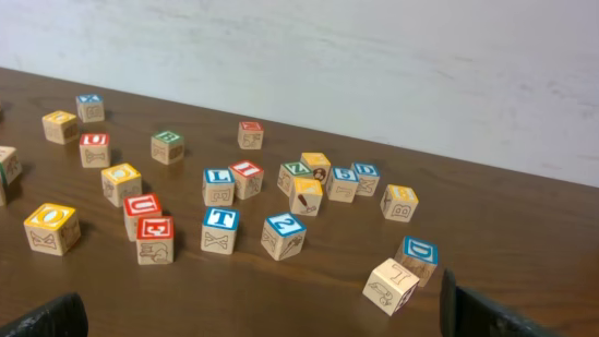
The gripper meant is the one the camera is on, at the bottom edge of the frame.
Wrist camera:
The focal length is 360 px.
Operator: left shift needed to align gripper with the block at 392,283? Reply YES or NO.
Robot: NO
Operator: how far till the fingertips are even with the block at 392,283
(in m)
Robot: 0.160
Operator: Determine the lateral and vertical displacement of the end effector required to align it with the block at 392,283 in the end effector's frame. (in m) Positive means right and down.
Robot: (0.106, 0.113)
